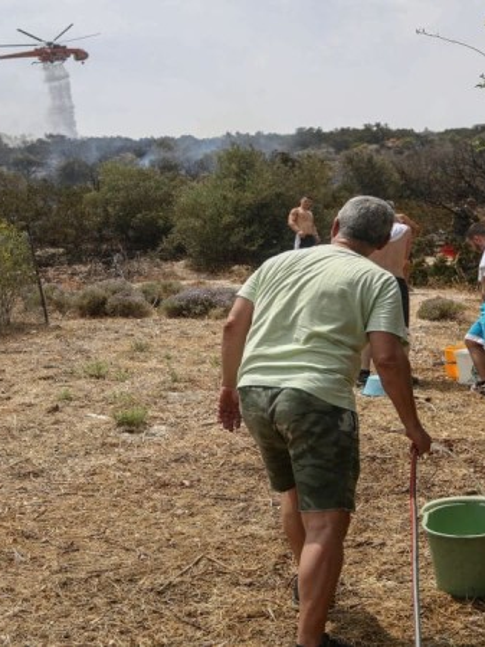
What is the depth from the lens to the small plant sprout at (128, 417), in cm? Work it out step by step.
Edges: (113, 418), (148, 418)
Physical size parallel to the image plane ≈ 23.3 cm
Size in pixels = 148 − 113 = 35 px
Focal length ≈ 920 px
Depth = focal length × physical size ÷ size in pixels = 920 × 23.3 ÷ 35 = 612.5 cm
